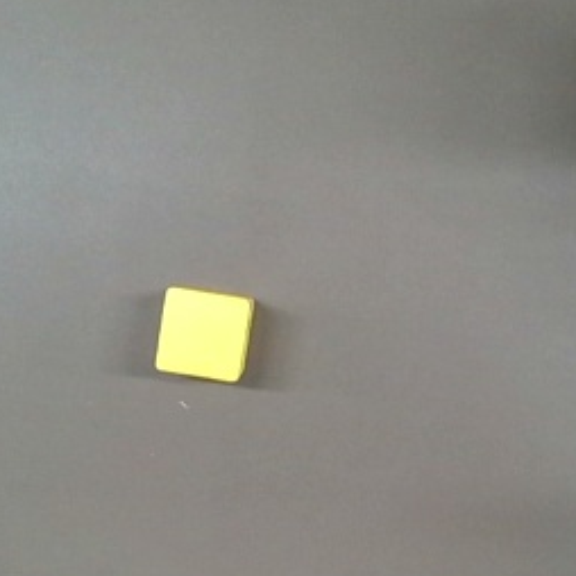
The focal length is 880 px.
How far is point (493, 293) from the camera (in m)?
0.557
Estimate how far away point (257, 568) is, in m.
0.580
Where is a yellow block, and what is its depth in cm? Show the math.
Pixel: (202, 339)
Edge pixels: (162, 327), (247, 341)
Apparent size = sqrt((247 - 162)^2 + (341 - 327)^2) = 86 px
Physical size ≈ 5.1 cm
Distance from the camera = focal length * physical size / apparent size = 880 * 5.1 / 86 = 52.2 cm
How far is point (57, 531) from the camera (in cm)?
58.1
